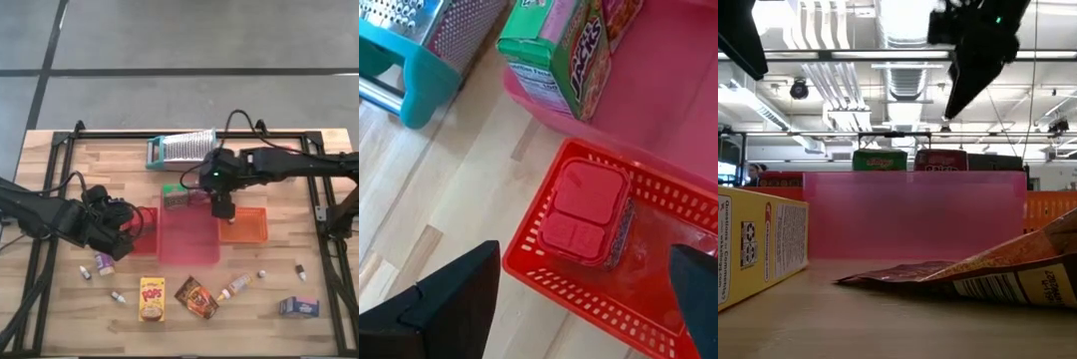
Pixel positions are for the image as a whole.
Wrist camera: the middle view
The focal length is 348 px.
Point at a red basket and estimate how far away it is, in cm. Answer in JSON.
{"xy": [561, 283], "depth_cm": 27.2}
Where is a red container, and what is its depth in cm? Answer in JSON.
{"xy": [583, 209], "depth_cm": 22.0}
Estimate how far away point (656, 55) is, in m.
0.32
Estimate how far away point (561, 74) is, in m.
0.23
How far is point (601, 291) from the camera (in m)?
0.29
